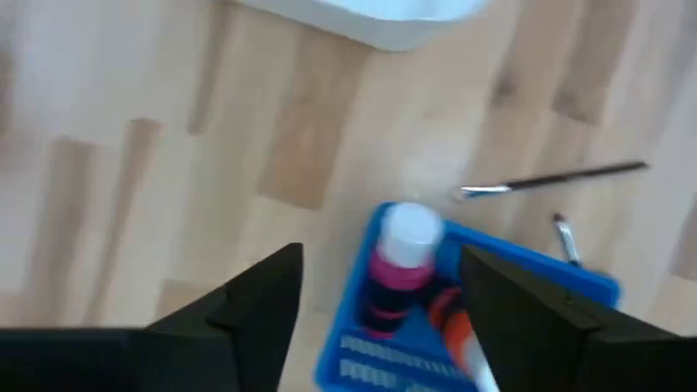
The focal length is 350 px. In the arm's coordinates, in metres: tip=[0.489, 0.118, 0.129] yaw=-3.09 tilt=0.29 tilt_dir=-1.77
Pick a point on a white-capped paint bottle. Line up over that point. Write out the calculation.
White-capped paint bottle: at (402, 267)
Spot straight below the gripper: (350, 208)
Error right in the picture ≈ 0.021 m
Error up in the picture ≈ -0.022 m
Picture right, in the arm's axes = (cos(yaw), sin(yaw)) = (cos(-3.09), sin(-3.09)) = (-0.999, -0.052)
Picture up, in the arm's axes = (-sin(yaw), cos(yaw)) = (0.052, -0.999)
Move = error right × picture right + error up × picture up = 0.021 × (-0.999, -0.052) + (-0.022) × (0.052, -0.999) = (-0.022, 0.021) m
Target = tip + move = (0.489, 0.118) + (-0.022, 0.021) = (0.467, 0.139) m
Length of the move = √((-0.022)² + 0.021²) = 0.030 m
Lined up to begin with (within 0.02 m)? 0.030 ≥ 0.02, so no
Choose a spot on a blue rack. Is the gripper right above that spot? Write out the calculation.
Blue rack: at (412, 346)
Spot straight below the gripper: (350, 208)
Error right in the picture ≈ 0.046 m
Error up in the picture ≈ -0.103 m
Picture right, in the arm's axes = (cos(yaw), sin(yaw)) = (cos(-3.09), sin(-3.09)) = (-0.999, -0.052)
Picture up, in the arm's axes = (-sin(yaw), cos(yaw)) = (0.052, -0.999)
Move = error right × picture right + error up × picture up = 0.046 × (-0.999, -0.052) + (-0.103) × (0.052, -0.999) = (-0.051, 0.101) m
Target = tip + move = (0.489, 0.118) + (-0.051, 0.101) = (0.438, 0.219) m
Length of the move = √((-0.051)² + 0.101²) = 0.113 m
Lined up (within 0.02 m)? 0.113 ≥ 0.02, so no
